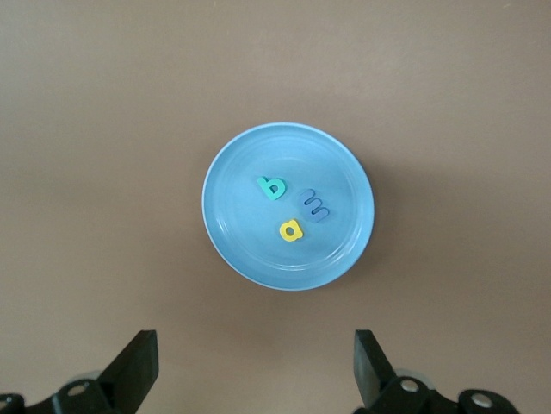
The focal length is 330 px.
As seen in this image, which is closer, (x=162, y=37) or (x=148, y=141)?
(x=162, y=37)

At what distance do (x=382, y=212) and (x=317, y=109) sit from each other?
0.14 m

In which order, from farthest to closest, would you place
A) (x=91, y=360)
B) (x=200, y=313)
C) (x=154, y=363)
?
(x=91, y=360)
(x=200, y=313)
(x=154, y=363)

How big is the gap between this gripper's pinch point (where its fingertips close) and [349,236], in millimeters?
241

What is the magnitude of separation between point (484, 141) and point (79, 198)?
0.50 metres

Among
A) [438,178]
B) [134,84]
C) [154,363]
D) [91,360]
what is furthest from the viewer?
[91,360]

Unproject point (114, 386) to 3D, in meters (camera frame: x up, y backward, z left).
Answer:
(-0.060, -0.113, 0.056)

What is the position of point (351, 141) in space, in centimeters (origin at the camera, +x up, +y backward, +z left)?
(7.6, -36.7, -8.1)

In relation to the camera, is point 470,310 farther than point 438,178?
Yes

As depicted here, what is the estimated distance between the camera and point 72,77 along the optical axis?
406 millimetres

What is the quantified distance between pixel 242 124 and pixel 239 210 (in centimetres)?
10.2

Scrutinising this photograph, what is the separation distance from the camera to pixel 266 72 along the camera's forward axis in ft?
1.19

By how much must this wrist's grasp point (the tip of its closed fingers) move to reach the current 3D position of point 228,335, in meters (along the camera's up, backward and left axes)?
(-0.115, -0.307, 0.060)

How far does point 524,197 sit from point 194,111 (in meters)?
0.38

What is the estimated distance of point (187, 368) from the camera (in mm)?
503

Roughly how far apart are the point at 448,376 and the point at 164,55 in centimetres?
52.5

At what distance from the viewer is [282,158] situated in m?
0.38

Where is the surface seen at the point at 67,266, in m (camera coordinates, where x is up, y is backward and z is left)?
(-0.083, -0.492, 0.313)

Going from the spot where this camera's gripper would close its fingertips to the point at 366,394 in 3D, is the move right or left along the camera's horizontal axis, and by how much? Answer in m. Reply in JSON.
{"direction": "right", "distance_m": 0.045}

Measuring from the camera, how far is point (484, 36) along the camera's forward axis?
1.038 feet

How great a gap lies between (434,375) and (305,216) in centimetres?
26.9

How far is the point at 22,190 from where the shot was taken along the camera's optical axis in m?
0.47

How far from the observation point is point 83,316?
1.685 feet

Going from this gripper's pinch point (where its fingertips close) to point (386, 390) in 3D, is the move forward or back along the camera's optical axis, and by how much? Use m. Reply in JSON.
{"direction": "back", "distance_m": 0.060}

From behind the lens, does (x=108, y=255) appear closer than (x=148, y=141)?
No

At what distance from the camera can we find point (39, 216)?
1.561 ft

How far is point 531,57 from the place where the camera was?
1.030ft
